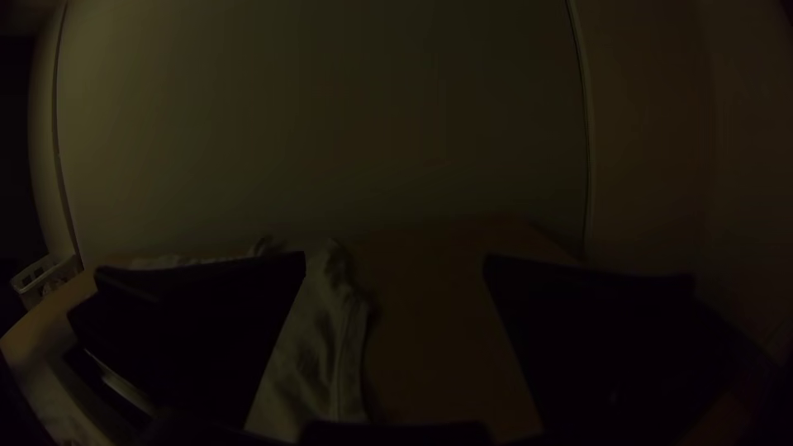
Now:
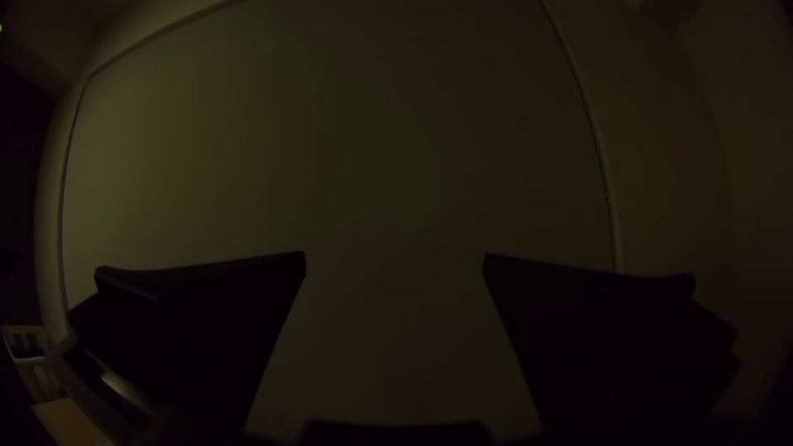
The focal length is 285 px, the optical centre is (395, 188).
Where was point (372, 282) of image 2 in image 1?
[347, 37]
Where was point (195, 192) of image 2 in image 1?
[190, 10]
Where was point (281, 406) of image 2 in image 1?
[265, 185]
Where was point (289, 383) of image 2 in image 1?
[273, 153]
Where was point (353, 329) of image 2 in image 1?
[332, 81]
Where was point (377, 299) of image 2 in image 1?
[352, 51]
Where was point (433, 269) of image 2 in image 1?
[401, 25]
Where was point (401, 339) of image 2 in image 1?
[376, 87]
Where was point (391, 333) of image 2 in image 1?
[366, 81]
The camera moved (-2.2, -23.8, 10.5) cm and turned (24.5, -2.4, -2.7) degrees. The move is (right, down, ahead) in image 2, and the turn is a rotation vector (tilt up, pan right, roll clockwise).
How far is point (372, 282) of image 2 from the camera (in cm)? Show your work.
In image 1: (347, 37)
Lens distortion: too large to triangulate
Estimated depth ≈ 49.2 cm
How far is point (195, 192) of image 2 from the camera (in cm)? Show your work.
In image 1: (190, 10)
Lens distortion: too large to triangulate
Estimated depth ≈ 52.0 cm
